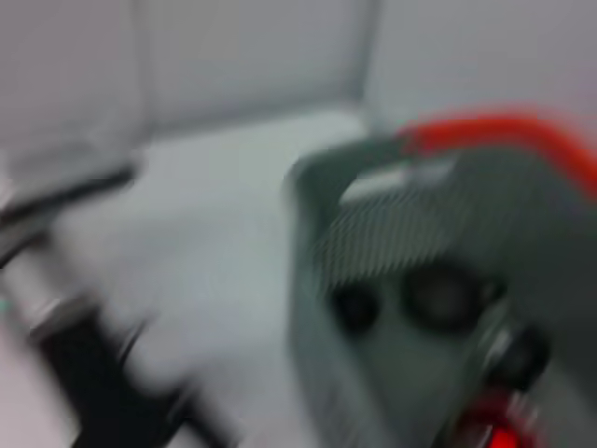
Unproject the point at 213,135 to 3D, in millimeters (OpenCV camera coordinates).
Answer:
(-119, -119, 737)

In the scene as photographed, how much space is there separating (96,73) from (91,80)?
1.2 cm

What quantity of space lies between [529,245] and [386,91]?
340 millimetres

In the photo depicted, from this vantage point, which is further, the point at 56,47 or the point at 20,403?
the point at 56,47

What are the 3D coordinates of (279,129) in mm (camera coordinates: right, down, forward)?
(-33, -130, 753)

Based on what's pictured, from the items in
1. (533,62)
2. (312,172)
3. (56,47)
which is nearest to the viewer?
(312,172)

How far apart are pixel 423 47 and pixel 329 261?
1.047ft

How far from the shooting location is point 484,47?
598 mm

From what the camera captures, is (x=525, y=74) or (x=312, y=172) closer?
(x=312, y=172)

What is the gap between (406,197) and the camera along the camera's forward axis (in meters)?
0.546

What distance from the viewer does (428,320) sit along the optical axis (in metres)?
0.561

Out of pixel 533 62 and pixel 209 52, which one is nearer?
pixel 533 62

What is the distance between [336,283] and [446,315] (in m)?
0.113

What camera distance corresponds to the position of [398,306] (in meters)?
0.571

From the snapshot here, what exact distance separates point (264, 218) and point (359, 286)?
147 millimetres

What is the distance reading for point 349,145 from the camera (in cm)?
46.5

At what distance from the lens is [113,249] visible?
607mm

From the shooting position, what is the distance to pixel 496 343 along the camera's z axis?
0.542m

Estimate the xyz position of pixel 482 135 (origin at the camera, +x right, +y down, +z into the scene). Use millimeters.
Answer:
(168, -86, 535)

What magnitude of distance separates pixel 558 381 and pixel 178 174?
47.1cm

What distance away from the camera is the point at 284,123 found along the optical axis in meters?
0.762

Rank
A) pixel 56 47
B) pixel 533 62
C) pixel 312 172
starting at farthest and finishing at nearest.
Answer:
pixel 56 47
pixel 533 62
pixel 312 172

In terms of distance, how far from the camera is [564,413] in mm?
528
